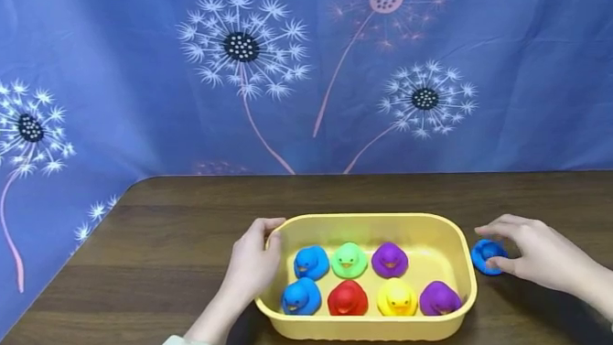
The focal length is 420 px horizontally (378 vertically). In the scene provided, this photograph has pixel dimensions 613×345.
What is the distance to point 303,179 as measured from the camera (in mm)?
775

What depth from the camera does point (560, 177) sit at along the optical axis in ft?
2.245

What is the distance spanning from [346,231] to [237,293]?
18.8cm

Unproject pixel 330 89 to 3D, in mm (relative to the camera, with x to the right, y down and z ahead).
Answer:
(36, -136, 618)

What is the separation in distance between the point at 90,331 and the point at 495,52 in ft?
2.091

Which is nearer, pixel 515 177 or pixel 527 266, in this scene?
pixel 527 266

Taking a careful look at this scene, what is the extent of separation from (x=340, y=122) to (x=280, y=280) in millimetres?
269

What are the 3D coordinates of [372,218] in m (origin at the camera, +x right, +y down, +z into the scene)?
(0.091, 0.068, 0.586)

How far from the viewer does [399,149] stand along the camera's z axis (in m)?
0.702

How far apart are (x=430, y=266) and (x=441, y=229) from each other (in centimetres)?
5.7

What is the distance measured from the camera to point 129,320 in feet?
1.876

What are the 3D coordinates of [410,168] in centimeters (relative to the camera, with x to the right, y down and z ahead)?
(18.3, -0.8, 73.8)

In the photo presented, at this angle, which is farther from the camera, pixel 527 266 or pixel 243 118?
pixel 243 118

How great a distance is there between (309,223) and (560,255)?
30.8 centimetres

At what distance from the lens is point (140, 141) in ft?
2.449

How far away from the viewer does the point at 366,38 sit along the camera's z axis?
1.798 ft

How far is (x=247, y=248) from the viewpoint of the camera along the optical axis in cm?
51.1

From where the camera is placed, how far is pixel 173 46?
0.599 metres

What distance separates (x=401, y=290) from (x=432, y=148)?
28.6cm

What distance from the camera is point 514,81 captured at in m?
0.573
